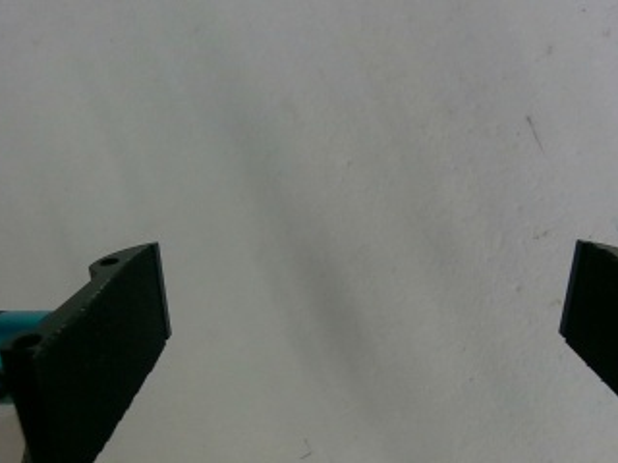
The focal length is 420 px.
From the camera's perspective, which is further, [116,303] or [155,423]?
[155,423]

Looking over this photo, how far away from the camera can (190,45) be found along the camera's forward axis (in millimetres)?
168

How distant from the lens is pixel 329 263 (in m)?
0.17

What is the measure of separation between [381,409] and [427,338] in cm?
3.5

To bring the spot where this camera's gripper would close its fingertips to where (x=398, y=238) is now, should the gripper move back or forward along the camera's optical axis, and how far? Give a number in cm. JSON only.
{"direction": "forward", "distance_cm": 5.5}

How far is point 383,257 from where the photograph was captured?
16.8 cm

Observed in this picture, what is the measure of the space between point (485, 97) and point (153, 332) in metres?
0.14

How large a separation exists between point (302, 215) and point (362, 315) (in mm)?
47

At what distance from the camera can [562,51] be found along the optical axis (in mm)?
158

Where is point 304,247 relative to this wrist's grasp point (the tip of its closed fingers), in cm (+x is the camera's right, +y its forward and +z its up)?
(-1.3, 5.8, 0.0)

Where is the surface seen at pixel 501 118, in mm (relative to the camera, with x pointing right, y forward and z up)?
(75, 161, 44)

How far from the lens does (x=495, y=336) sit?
0.547 ft

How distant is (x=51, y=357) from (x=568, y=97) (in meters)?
0.18

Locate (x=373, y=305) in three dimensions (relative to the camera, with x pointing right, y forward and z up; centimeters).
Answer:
(2.6, 16.9, -3.0)

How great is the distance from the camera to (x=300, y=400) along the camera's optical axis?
0.570ft

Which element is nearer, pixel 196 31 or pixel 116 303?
pixel 116 303

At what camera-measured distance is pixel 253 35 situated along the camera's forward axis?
0.17 meters

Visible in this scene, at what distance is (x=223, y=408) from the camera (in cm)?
17.6

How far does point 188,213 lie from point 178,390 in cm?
7.5

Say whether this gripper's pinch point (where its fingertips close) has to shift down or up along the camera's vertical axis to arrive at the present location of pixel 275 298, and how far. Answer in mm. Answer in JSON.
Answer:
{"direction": "down", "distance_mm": 21}

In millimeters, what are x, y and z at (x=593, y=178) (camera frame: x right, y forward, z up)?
(111, 160, 21)

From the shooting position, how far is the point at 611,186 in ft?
0.52

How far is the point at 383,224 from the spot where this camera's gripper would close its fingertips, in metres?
0.06

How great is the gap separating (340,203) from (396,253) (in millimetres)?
30
